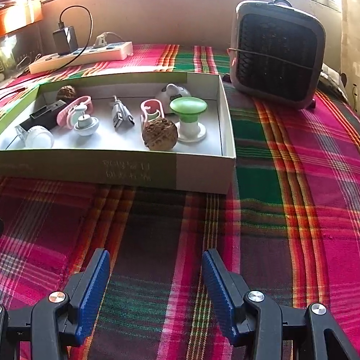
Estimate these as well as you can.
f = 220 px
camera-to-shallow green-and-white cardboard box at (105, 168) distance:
151 millimeters
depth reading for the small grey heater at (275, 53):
214 millimeters
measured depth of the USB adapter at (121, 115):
210 millimeters
